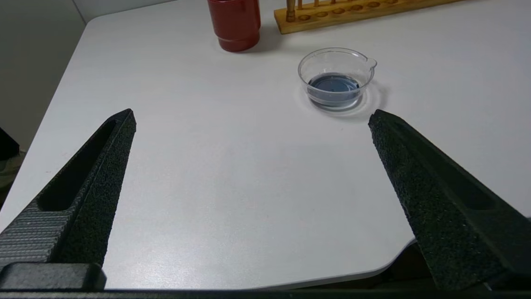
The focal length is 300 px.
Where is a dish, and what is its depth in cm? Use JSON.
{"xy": [336, 54], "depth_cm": 41.6}
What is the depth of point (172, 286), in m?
0.264
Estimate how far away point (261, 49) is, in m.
0.485
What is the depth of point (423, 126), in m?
0.331
